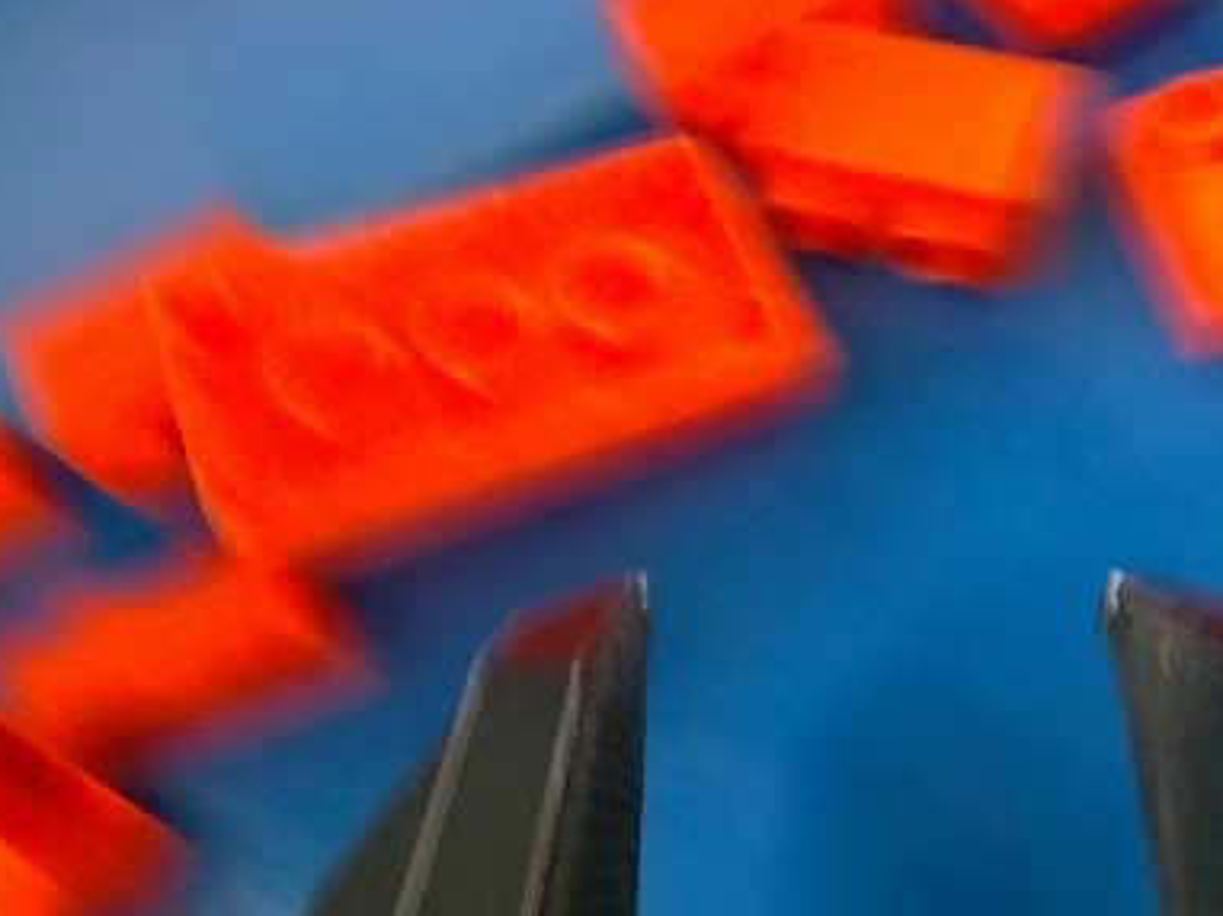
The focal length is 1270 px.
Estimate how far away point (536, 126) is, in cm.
15.9
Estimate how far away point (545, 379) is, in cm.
13.1
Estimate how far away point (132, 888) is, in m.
0.13
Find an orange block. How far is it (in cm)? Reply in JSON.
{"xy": [914, 148], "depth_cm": 14.0}
